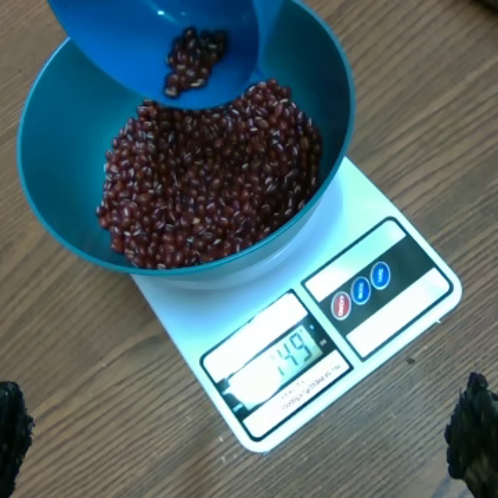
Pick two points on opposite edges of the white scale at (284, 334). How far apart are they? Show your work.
True size ≈ 15.2 cm
Opposite edges: (192, 370), (407, 221)
Size in pixels = sqrt((407 - 192)^2 + (370 - 221)^2) = 262 px
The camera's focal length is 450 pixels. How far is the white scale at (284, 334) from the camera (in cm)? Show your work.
Distance = focal length * true size / size in pixels = 450 * 15.2 / 262 = 26.1 cm
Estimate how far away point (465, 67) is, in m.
0.316
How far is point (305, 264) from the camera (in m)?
0.264
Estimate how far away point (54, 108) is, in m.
0.244
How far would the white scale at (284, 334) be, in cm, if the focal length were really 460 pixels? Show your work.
Distance = focal length * true size / size in pixels = 460 * 15.2 / 262 = 26.7 cm
